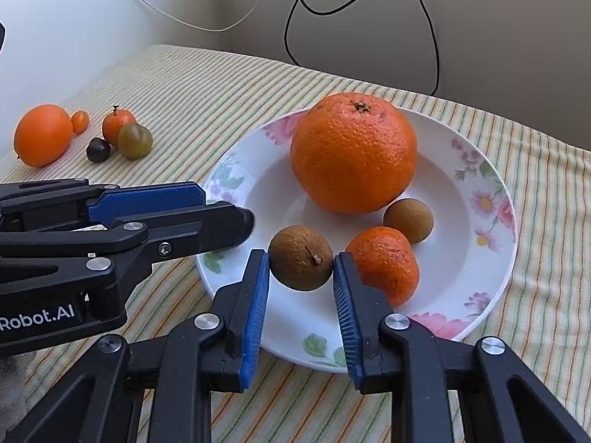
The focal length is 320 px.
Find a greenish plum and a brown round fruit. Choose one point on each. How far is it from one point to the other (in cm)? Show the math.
Greenish plum: at (134, 140), depth ≈ 25.5 cm
Brown round fruit: at (301, 257), depth ≈ 11.7 cm
Gap across the image ≈ 15.7 cm
Depth gap = 25.5 - 11.7 = 13.8 cm
Total distance = √(gap across the image² + depth gap²) = √(15.7² + 13.8²) = 20.9 cm
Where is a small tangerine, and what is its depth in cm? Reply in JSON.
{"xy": [383, 264], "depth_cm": 12.9}
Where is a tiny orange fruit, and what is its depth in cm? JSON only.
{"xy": [79, 122], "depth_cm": 31.1}
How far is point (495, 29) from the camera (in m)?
0.340
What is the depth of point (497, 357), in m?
0.058
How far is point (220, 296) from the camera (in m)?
0.091
